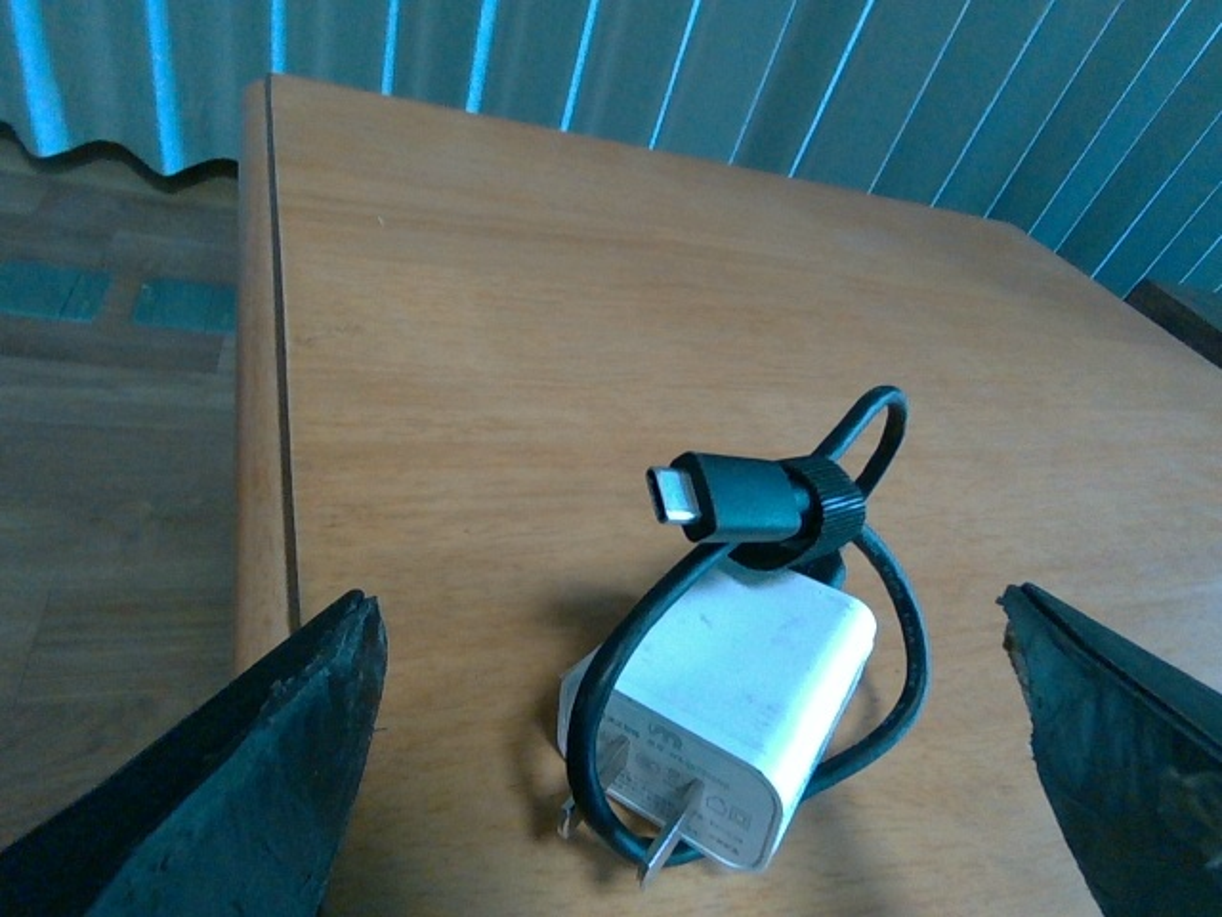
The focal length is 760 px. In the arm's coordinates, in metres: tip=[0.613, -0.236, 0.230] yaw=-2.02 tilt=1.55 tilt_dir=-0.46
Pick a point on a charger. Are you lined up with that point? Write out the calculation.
Charger: at (724, 717)
Where the gripper would land if it went straight down: (597, 804)
Error right in the image ≈ 0.015 m
Error up in the image ≈ 0.005 m
Image right, in the arm's axes = (cos(yaw), sin(yaw)) = (cos(-2.02), sin(-2.02)) = (-0.434, -0.901)
Image up, in the arm's axes = (-sin(yaw), cos(yaw)) = (0.901, -0.434)
Move = error right × image right + error up × image up = 0.015 × (-0.434, -0.901) + 0.005 × (0.901, -0.434) = (-0.002, -0.016) m
Target = tip + move = (0.613, -0.236) + (-0.002, -0.016) = (0.611, -0.252) m
Length of the move = √((-0.002)² + (-0.016)²) = 0.016 m
Lined up (within 0.02 m)? 0.016 < 0.02, so yes
